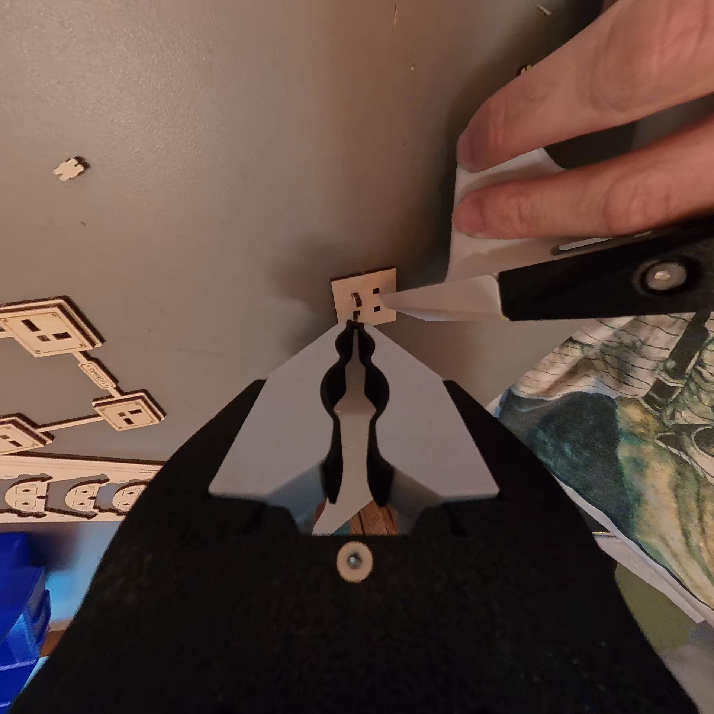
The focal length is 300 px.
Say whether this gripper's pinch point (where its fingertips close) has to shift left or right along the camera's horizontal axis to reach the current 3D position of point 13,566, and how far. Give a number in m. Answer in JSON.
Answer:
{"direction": "left", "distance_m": 0.240}

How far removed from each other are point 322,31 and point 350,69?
1.2 centimetres

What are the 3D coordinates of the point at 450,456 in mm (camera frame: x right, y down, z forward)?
(23, 24, 72)

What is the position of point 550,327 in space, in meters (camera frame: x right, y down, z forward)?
(0.134, -0.021, 0.207)

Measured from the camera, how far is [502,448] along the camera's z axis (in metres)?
0.075

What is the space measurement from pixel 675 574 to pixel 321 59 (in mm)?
436

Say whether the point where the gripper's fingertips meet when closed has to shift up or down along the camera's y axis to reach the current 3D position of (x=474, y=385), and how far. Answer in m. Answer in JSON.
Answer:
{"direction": "down", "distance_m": 0.037}

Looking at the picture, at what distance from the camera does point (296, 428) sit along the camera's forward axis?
0.080 meters

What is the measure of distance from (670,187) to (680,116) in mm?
114

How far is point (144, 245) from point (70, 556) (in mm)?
327

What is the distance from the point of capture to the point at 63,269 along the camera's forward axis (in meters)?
0.112

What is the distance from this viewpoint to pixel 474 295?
0.326ft

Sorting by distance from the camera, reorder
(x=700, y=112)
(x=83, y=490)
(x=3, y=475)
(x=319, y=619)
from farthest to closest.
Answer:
1. (x=83, y=490)
2. (x=3, y=475)
3. (x=700, y=112)
4. (x=319, y=619)

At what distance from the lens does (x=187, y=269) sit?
12.3cm

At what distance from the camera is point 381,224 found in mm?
129

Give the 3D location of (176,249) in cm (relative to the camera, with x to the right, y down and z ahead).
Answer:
(-7.0, -4.2, 11.7)

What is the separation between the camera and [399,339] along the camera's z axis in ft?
0.592

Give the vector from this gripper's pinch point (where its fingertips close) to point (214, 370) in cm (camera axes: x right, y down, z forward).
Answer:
(-7.7, 2.2, 1.0)

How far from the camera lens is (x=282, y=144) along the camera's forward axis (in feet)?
0.335

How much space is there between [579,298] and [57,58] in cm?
14.8

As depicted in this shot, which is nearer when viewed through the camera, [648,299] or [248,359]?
[648,299]

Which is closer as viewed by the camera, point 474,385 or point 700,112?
point 700,112

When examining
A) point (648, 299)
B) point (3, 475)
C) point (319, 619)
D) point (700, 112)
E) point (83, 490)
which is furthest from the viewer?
point (83, 490)

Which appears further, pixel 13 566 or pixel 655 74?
pixel 13 566

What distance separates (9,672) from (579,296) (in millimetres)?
542

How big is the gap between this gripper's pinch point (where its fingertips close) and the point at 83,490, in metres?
0.219

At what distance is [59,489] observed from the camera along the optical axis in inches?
7.89
